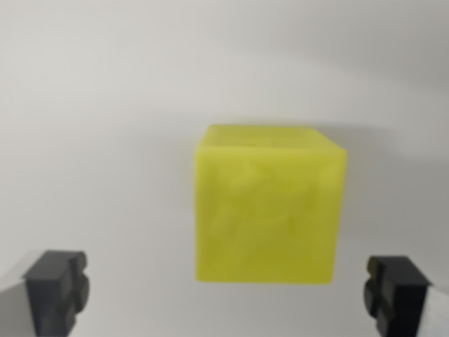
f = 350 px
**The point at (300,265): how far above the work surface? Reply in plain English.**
Its height is 5.0 cm.

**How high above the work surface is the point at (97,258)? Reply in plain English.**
It's 0.0 cm up.

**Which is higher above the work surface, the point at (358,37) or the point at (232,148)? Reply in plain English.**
The point at (232,148) is higher.

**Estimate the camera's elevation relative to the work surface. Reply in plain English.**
The camera is at 17.3 cm.

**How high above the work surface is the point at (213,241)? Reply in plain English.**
It's 5.2 cm up.

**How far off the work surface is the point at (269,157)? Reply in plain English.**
Its height is 4.9 cm.

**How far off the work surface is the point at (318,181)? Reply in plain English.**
Its height is 5.0 cm.

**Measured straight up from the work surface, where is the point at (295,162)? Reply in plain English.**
Its height is 4.9 cm.

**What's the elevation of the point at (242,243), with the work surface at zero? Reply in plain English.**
Its height is 5.2 cm.

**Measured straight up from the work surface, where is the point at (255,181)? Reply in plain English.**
It's 5.1 cm up.

